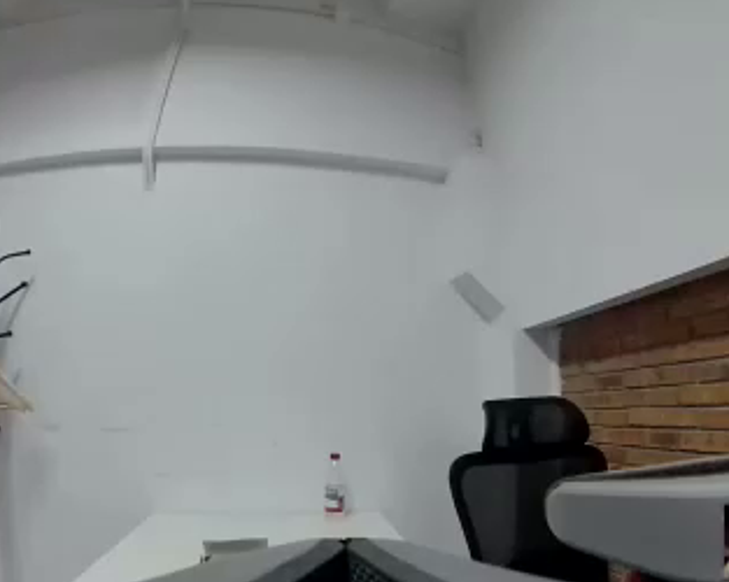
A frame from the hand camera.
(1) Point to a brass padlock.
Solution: Brass padlock not visible.
(2) How far off is the spot at pixel <213, 91> from whoever took this picture in inches? Digits only.
Solution: 59.0
(3) Work out how far the office chair is from the camera's viewpoint. I need it in inches. Digits only.
Solution: 34.6
(4) quick check: the bottle or the spot at pixel <590, 487> closer to cam?
Solution: spot at pixel <590, 487>
(5) Does this frame include the tabletop? Reply YES or NO.
Solution: YES.
